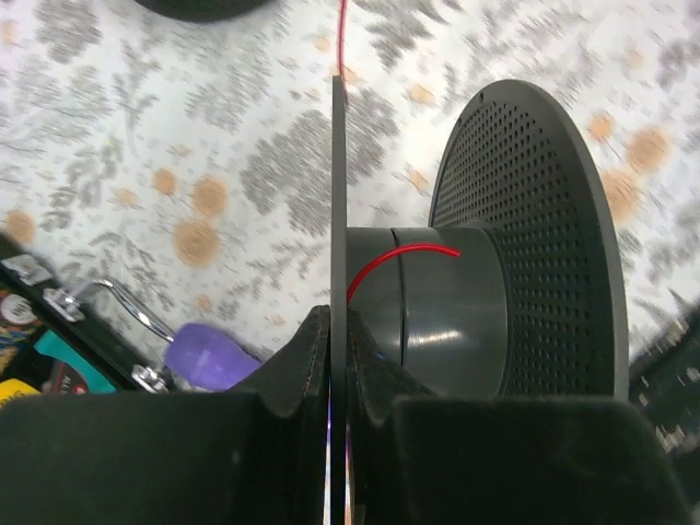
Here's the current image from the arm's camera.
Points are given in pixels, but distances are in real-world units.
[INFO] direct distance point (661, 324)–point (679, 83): 18.0 centimeters.
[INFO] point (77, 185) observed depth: 35.6 centimeters.
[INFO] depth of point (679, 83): 29.7 centimeters.
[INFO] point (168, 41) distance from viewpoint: 32.3 centimeters.
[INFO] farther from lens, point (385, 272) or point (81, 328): Point (81, 328).
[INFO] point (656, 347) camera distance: 34.6 centimeters.
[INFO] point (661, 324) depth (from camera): 33.7 centimeters.
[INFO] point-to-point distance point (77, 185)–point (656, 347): 49.7 centimeters.
